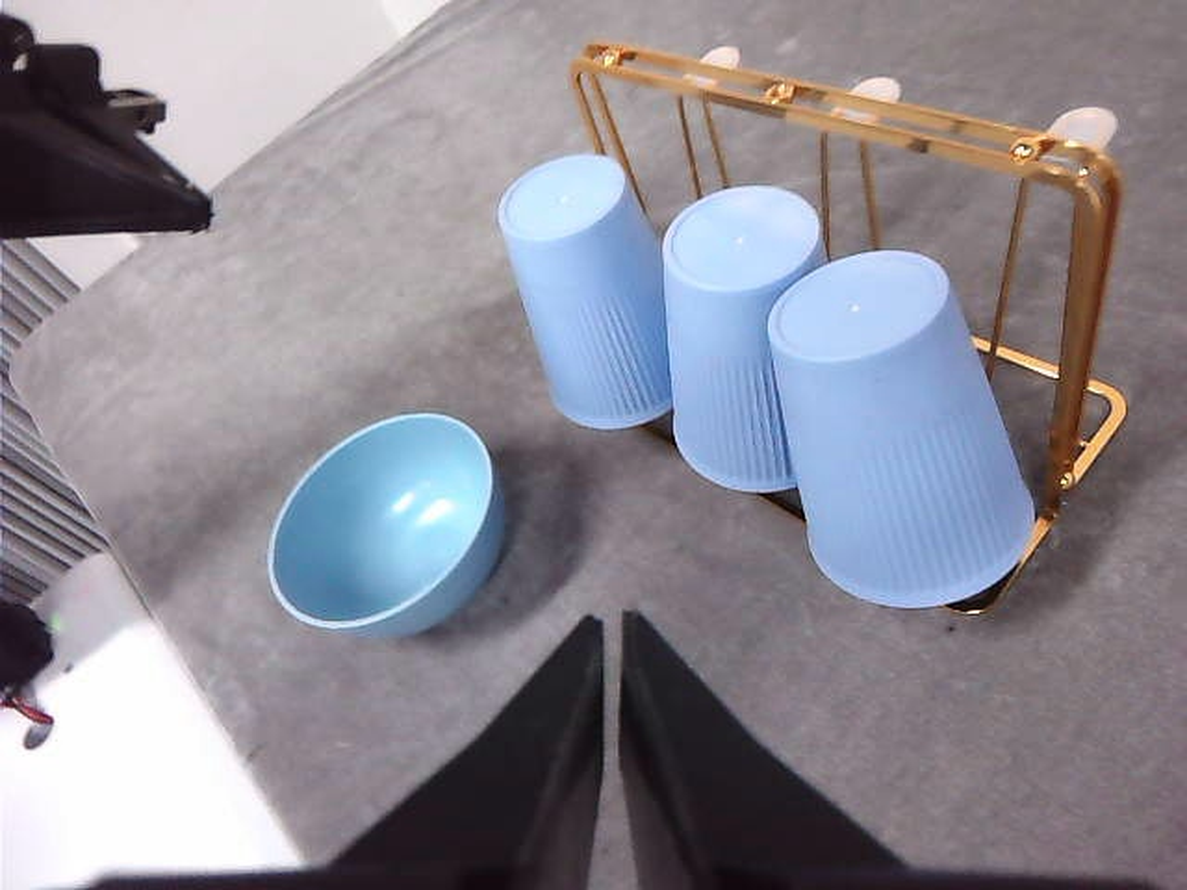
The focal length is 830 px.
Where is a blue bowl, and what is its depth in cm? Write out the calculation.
Position in the image: (386, 525)
Edges: (273, 525), (505, 525)
Span in the image = 505 - 273 = 232 px
Real span ≈ 11.9 cm
Depth = focal length * real span / span in the image = 830 * 11.9 / 232 = 42.6 cm
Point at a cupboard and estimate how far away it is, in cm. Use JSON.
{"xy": [1085, 282], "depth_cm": 25.0}
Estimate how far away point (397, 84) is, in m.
0.80
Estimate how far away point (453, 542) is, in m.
0.44
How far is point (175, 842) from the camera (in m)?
0.40
